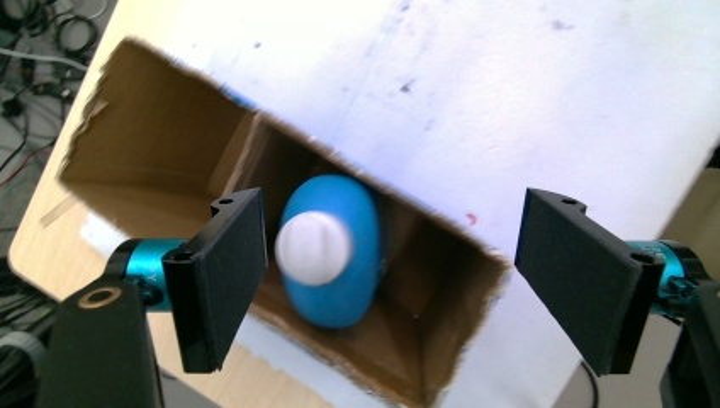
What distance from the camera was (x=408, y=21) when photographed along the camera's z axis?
346 millimetres

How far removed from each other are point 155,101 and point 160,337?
0.870ft

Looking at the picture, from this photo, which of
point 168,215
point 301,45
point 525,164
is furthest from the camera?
point 301,45

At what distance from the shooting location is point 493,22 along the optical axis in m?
0.334

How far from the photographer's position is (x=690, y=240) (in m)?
0.431

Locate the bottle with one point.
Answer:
(331,250)

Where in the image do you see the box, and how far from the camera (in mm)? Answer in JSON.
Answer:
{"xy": [153, 160], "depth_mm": 285}

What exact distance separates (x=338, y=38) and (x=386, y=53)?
0.162 ft

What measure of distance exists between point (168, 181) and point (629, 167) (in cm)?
40.1

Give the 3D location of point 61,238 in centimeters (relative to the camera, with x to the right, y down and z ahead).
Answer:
(-35.1, 4.3, 43.2)

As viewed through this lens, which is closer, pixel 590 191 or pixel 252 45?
pixel 590 191

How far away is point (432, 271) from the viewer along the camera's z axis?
1.139 ft

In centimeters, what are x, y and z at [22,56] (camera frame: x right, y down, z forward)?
(-108.4, -47.2, 118.2)

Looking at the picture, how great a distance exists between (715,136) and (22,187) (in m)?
1.653

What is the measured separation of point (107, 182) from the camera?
251 mm

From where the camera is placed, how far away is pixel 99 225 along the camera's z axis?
16.19 inches

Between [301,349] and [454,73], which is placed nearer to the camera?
[454,73]

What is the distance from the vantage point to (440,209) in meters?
0.345

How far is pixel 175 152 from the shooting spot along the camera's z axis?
0.303m
